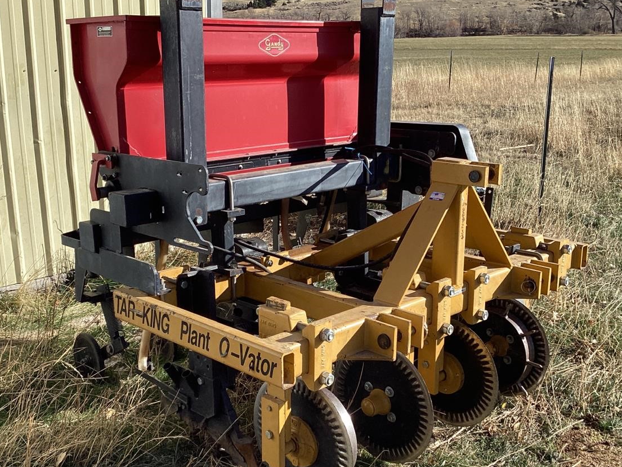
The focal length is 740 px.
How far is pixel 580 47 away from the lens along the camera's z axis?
43047mm

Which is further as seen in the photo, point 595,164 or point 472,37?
point 472,37

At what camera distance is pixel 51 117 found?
580cm

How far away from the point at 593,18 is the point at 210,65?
232 feet

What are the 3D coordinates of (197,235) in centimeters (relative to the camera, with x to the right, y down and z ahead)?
(-46, 1, 301)

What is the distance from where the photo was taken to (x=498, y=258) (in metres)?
3.53

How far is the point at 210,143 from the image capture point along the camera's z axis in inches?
141

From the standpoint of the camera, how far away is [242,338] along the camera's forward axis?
2730 mm

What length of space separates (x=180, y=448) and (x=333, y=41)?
2231mm

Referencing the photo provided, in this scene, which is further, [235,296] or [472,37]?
[472,37]

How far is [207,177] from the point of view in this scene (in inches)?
117

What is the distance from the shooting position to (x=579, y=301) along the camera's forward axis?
5.15m

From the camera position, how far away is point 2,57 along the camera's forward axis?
215 inches

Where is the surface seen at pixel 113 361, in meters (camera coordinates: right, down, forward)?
(-1.19, 0.77, 4.37)

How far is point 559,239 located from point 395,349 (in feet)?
4.62

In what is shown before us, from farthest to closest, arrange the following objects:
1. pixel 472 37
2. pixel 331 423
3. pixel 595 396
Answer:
pixel 472 37 > pixel 595 396 > pixel 331 423

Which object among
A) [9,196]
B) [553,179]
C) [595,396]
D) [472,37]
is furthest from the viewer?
[472,37]

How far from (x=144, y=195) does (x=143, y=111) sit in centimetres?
46

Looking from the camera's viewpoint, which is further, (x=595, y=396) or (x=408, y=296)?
(x=595, y=396)

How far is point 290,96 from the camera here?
3928 mm

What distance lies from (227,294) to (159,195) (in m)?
0.68

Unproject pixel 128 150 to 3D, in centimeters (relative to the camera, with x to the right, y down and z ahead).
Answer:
(-84, -38, 337)

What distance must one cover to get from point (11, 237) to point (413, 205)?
3.64m
